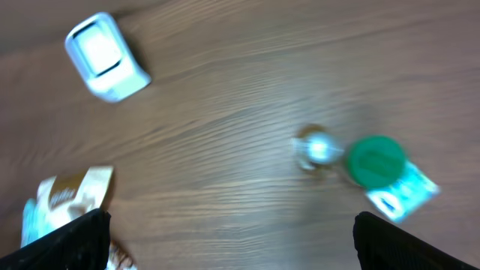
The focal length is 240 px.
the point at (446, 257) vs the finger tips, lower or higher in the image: lower
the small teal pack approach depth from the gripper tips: 7 in
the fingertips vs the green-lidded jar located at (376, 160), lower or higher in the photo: lower
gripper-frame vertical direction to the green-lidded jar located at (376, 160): down
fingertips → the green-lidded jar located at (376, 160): 10 in
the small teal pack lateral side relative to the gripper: right
